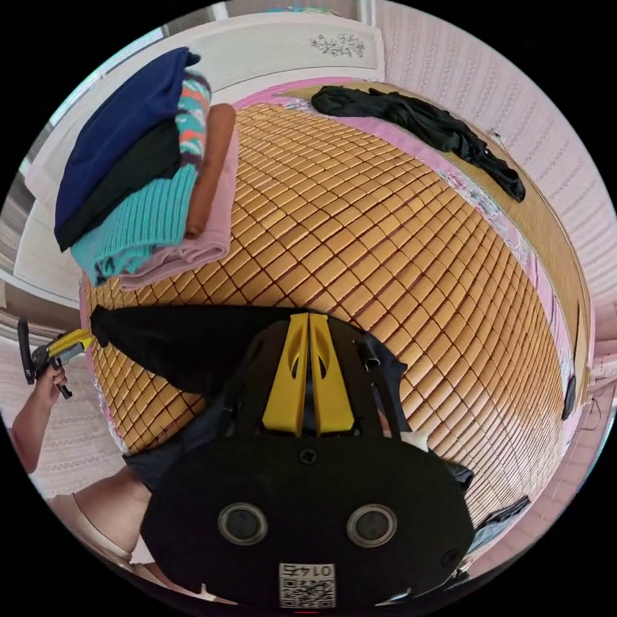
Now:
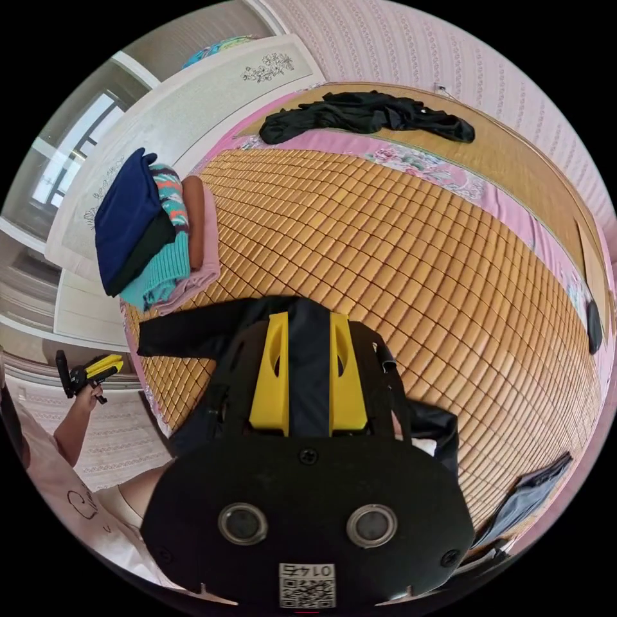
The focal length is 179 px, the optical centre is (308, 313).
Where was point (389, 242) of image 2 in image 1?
[462, 285]
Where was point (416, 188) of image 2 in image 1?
[485, 232]
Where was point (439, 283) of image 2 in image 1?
[492, 343]
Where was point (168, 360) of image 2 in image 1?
[125, 359]
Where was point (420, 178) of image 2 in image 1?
[487, 223]
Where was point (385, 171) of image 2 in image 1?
[458, 199]
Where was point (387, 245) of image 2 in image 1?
[461, 288]
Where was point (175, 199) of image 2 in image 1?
[198, 117]
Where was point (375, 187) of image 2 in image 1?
[449, 212]
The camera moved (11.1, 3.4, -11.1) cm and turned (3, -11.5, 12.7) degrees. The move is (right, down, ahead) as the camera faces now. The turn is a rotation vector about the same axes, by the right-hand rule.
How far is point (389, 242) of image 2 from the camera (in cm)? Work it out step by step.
In image 1: (462, 285)
Lens distortion: too large to triangulate
Estimated depth ≈ 26.7 cm
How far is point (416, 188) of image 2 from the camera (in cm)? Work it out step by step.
In image 1: (485, 232)
Lens distortion: too large to triangulate
Estimated depth ≈ 26.8 cm
